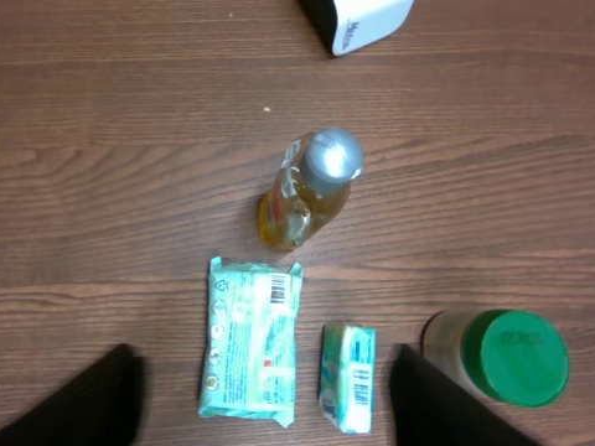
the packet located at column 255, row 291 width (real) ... 68 millimetres
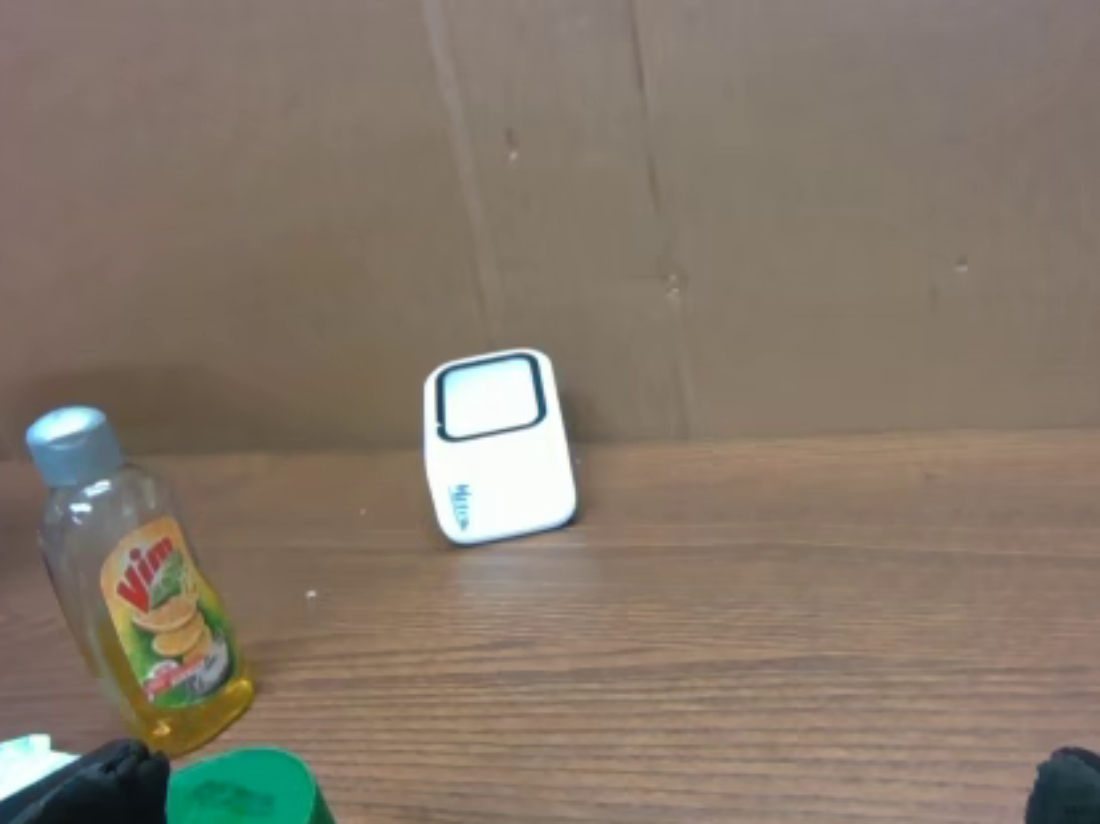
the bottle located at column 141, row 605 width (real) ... 64 millimetres
